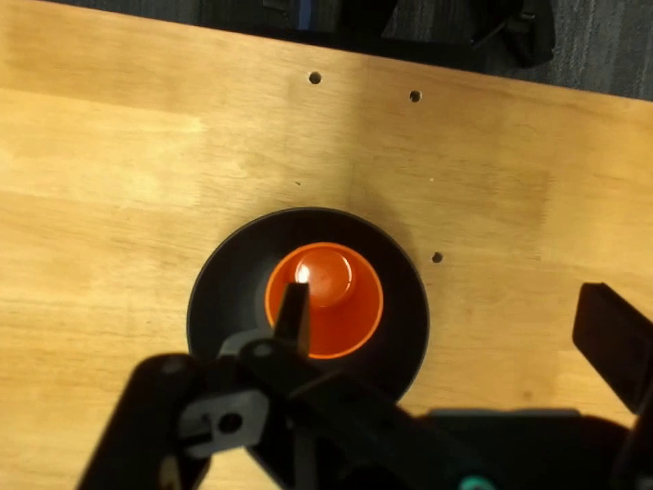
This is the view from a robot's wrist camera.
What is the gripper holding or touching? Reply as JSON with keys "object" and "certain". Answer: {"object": "orange cup", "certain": false}
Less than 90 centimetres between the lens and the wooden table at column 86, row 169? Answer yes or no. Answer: Yes
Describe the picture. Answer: A black robot gripper is over a light wooden table, where an orange cup sits in a round black dish.
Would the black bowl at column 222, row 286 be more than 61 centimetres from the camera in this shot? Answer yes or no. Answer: No
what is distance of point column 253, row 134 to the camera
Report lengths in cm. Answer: Around 40.7 centimetres
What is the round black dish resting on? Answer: The round black dish is resting on a light wooden table.
